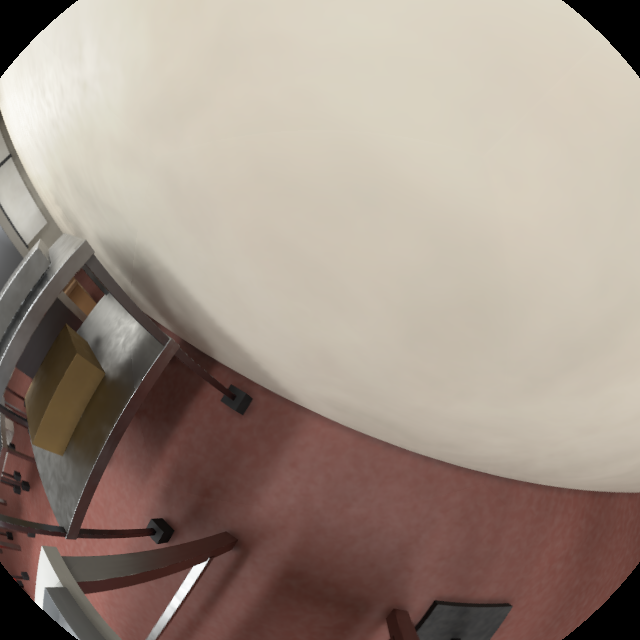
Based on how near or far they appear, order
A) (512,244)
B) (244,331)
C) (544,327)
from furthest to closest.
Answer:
(244,331)
(544,327)
(512,244)

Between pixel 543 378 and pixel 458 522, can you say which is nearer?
pixel 543 378

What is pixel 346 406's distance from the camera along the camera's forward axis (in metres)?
0.696

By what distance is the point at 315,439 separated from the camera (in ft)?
3.189

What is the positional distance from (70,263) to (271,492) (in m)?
1.065

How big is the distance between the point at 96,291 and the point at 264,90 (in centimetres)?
331.5

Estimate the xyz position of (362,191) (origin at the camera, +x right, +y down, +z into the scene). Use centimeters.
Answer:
(3.3, -9.9, 16.6)

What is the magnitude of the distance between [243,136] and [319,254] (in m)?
0.142

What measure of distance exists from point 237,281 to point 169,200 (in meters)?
0.177

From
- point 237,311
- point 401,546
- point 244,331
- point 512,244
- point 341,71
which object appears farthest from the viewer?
point 401,546

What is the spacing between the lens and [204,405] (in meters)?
1.121

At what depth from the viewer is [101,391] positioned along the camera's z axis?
1.796ft

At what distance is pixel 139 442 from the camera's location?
1004 mm

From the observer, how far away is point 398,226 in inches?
6.95

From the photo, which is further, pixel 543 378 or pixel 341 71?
pixel 543 378

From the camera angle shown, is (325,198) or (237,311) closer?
(325,198)

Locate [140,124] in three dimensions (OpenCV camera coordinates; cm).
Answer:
(-23.0, -25.0, 17.4)

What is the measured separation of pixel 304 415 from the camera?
1044 millimetres

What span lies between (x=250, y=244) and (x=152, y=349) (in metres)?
0.574

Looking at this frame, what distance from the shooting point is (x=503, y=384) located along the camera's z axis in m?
0.257

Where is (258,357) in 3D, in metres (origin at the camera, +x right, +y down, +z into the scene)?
(-0.188, 0.114, 0.716)

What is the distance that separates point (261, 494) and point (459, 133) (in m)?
1.193

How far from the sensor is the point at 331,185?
174 mm
